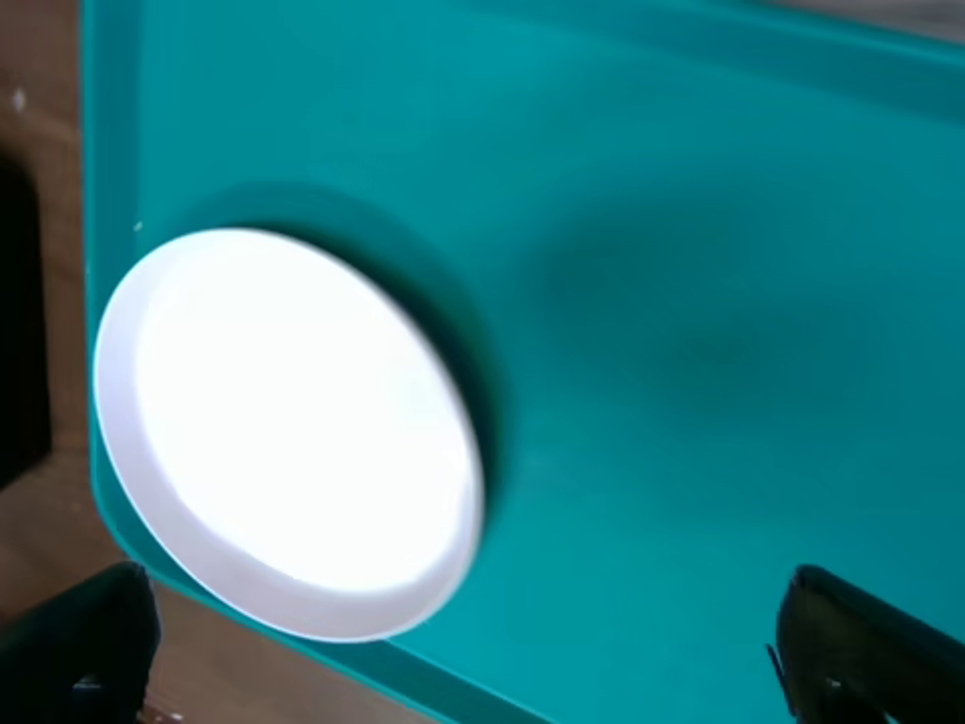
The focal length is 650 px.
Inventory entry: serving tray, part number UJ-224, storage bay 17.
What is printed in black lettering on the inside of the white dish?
Nothing; the dish is plain.
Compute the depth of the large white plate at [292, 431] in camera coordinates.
29.6 centimetres
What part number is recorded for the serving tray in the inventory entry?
The part number recorded for the serving tray is UJ-224.
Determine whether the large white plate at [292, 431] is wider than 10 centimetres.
yep
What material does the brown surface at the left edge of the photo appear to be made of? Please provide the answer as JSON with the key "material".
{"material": "wood"}
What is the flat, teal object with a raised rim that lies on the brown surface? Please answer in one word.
Tray
